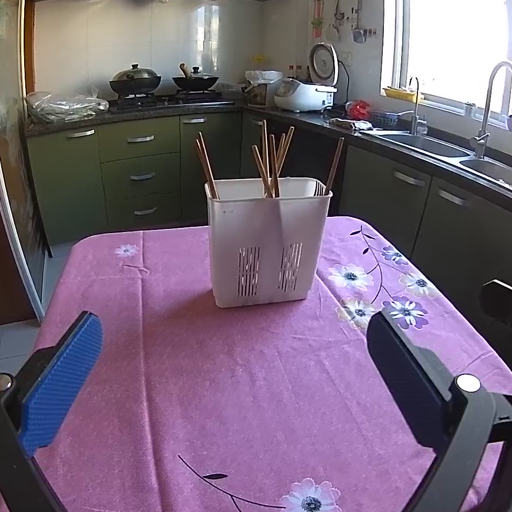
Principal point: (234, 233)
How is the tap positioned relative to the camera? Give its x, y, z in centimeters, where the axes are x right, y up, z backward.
(99.5, 49.4, -89.4)
